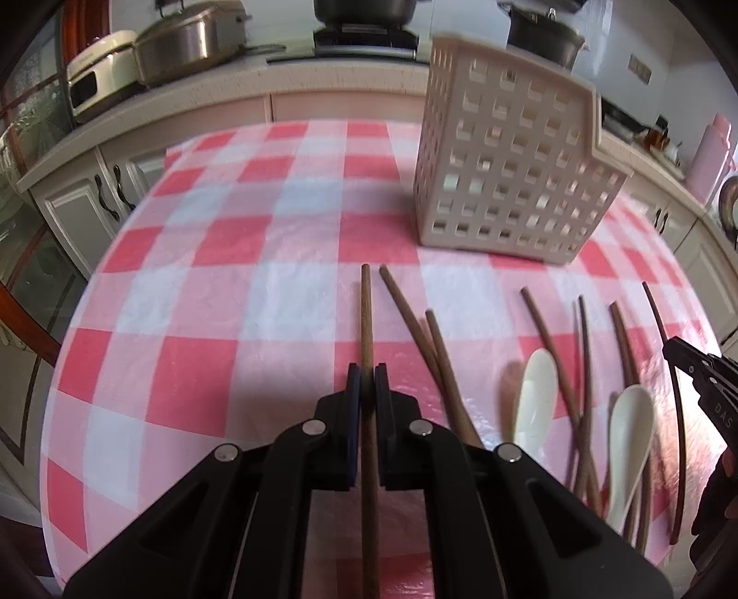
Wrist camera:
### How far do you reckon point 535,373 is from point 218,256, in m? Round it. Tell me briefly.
The estimated distance from point 218,256 to point 535,373 is 0.22 meters.

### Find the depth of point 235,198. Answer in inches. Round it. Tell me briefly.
The z-distance from the camera to point 235,198 is 9 inches.

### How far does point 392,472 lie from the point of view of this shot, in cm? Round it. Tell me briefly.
The distance from the camera to point 392,472 is 7 centimeters.

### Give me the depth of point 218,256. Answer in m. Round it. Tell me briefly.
In this image, the depth of point 218,256 is roughly 0.19 meters.

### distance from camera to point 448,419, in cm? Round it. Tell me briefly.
The camera sees point 448,419 at a depth of 13 centimeters.

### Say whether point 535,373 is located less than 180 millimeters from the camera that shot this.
yep

